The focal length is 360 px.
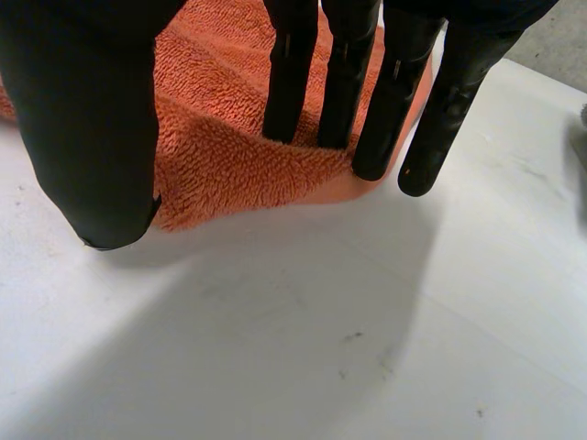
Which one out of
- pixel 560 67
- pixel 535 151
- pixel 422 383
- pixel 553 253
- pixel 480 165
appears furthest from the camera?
pixel 560 67

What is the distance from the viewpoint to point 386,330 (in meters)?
0.113

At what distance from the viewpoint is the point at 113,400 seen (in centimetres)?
8.0

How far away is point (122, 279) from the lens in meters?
0.102

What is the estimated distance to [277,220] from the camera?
0.444 feet

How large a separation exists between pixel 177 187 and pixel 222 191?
1.5 cm

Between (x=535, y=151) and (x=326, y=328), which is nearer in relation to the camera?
(x=326, y=328)

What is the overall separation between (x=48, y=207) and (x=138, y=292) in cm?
4.2

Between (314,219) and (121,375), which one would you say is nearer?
(121,375)

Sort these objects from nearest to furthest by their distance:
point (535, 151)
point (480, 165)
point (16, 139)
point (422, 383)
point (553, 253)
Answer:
point (422, 383)
point (16, 139)
point (553, 253)
point (480, 165)
point (535, 151)

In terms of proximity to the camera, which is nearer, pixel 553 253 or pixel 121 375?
pixel 121 375

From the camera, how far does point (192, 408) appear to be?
8.3cm

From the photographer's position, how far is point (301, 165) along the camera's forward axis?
0.447 feet

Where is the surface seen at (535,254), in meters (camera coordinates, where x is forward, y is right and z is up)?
(0.166, 0.114, -0.017)

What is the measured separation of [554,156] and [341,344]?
0.252 meters

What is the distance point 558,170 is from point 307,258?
0.721ft

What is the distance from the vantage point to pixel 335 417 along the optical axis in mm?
90

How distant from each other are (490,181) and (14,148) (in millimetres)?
227

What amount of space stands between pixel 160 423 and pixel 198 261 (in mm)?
46

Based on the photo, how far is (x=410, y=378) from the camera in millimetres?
103

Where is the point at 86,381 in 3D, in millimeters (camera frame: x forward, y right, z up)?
(81, -46, -38)

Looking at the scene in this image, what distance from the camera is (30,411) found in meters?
0.075

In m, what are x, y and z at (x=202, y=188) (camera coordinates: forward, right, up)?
(0.118, -0.029, 0.009)
